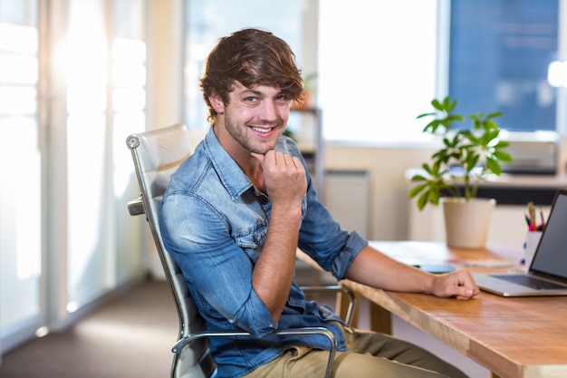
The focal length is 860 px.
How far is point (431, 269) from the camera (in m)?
2.320
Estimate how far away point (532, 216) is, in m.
2.492
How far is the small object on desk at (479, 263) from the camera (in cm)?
250.0
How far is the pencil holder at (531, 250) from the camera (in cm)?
243.2
